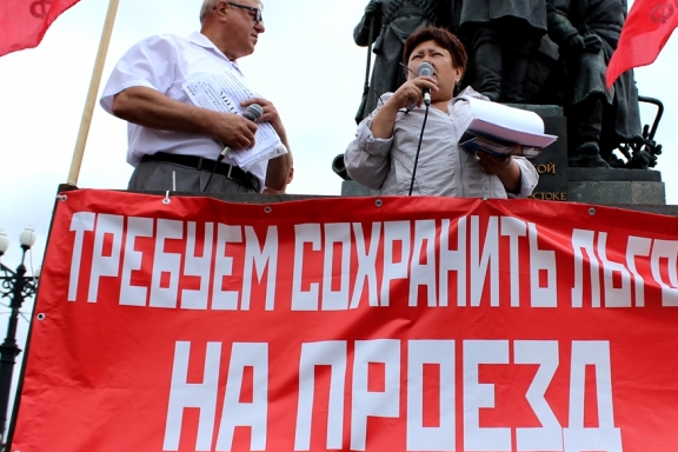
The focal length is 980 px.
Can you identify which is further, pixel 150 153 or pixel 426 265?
pixel 150 153

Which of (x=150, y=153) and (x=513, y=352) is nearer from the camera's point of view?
(x=513, y=352)

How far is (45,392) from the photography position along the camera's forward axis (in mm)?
3058

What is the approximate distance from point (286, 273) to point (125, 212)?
1.86 feet

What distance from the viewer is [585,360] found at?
2.97 metres

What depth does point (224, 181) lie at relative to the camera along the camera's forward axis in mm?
3936

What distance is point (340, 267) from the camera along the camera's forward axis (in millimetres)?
3147

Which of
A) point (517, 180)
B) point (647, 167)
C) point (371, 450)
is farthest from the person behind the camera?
point (647, 167)

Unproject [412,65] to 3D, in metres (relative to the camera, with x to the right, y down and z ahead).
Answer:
(0.29, -0.63, 3.78)

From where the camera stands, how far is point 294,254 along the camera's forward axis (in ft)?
10.4

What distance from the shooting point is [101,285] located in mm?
3167

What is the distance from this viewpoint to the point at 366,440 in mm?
2902

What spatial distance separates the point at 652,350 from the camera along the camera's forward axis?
2984 millimetres

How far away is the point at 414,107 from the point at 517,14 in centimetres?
527

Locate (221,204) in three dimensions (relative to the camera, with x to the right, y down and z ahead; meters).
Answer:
(-0.38, -0.07, 3.23)

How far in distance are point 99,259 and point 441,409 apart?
119 centimetres

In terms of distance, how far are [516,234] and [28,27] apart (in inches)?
98.3

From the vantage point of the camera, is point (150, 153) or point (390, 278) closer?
point (390, 278)

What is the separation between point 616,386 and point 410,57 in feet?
5.27

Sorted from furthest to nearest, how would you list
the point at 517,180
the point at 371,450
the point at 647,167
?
the point at 647,167 → the point at 517,180 → the point at 371,450

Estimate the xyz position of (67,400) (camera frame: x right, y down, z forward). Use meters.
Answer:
(-0.81, 0.53, 3.04)

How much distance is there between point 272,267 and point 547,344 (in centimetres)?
91

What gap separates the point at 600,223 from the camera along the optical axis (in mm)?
3177
